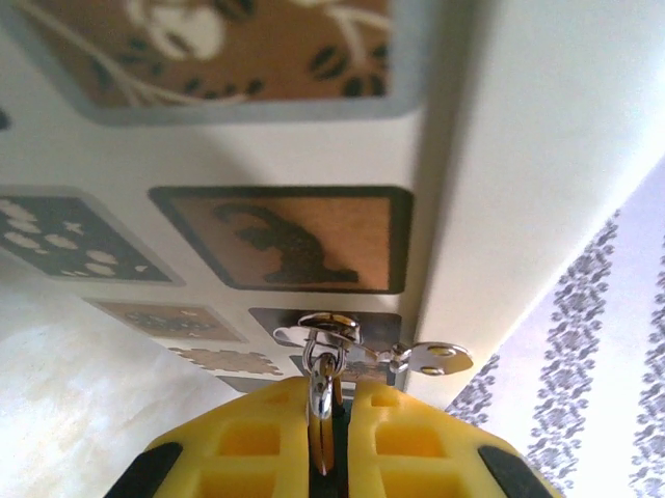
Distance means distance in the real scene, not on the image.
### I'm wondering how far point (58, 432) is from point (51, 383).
approx. 1.8 centimeters

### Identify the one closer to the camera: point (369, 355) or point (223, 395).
point (369, 355)

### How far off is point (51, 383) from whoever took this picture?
approx. 12.0 centimeters

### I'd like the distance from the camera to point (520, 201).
approx. 4.4 centimeters

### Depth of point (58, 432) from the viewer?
approx. 12.6 centimeters

